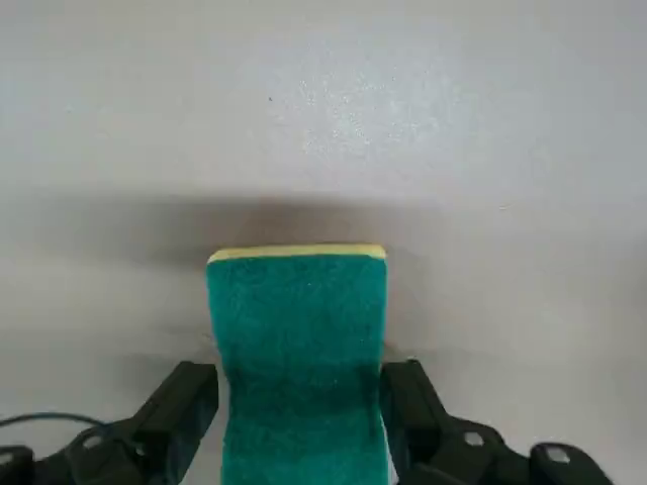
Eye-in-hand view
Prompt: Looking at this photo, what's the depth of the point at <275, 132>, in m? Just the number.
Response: 0.159

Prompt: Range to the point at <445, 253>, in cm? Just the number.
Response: 17.0

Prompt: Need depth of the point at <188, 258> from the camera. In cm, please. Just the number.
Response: 16.7

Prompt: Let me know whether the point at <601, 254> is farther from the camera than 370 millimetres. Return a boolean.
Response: False

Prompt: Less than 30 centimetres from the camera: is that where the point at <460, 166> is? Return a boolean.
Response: True

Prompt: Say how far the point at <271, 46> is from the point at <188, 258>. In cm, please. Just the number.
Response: 9.3

